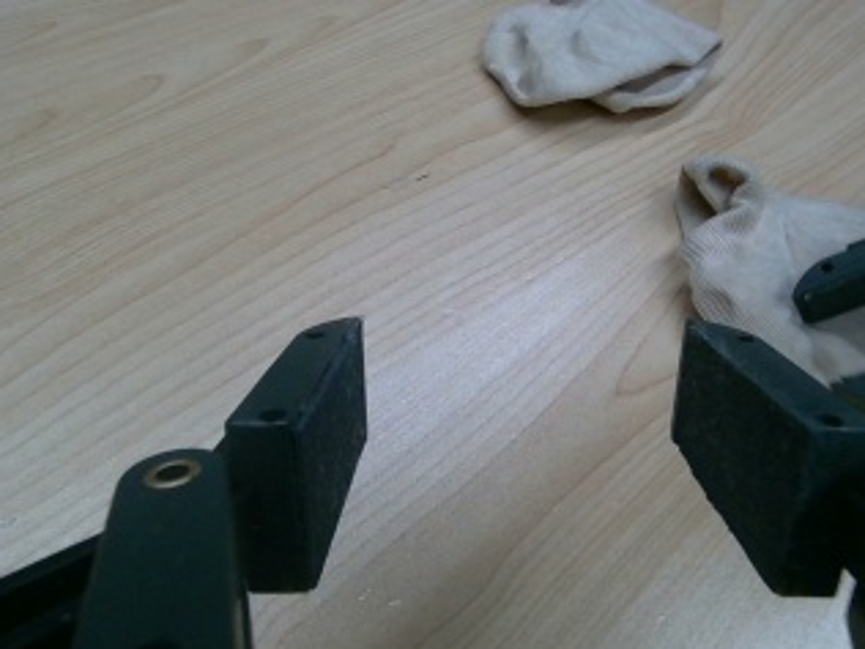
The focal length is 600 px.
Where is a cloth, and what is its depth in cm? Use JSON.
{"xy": [609, 50], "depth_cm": 24.2}
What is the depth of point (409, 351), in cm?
17.8
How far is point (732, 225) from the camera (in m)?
0.197
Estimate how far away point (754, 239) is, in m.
0.194
